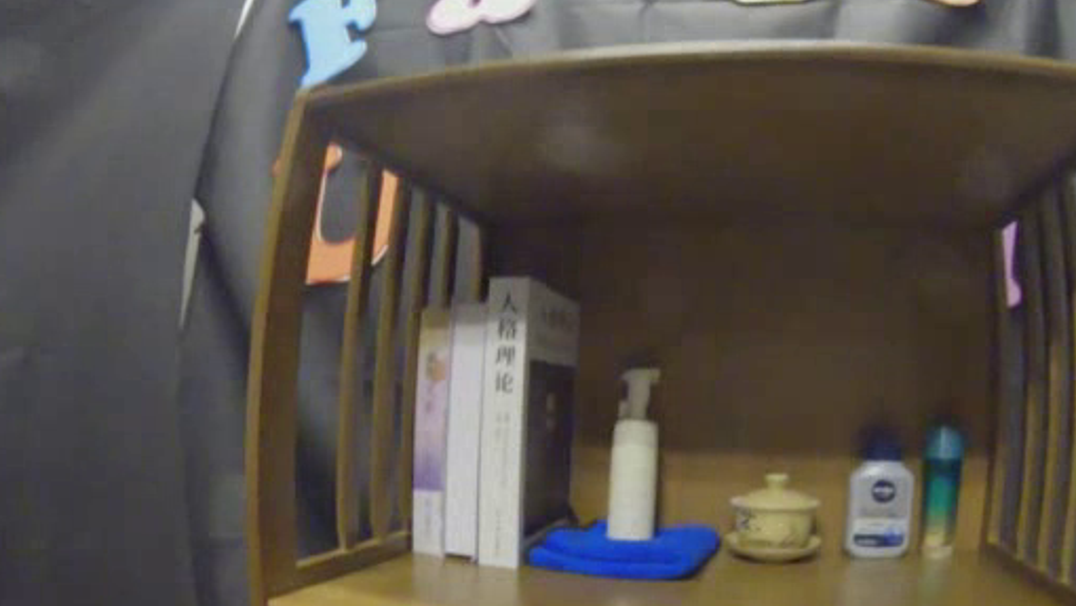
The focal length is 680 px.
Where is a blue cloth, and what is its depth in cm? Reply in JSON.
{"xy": [572, 550], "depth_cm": 53.1}
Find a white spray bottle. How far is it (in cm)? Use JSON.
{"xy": [638, 433], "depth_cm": 62.0}
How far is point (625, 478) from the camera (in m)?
0.612
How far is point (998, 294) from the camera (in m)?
0.579
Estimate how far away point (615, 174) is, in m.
0.543
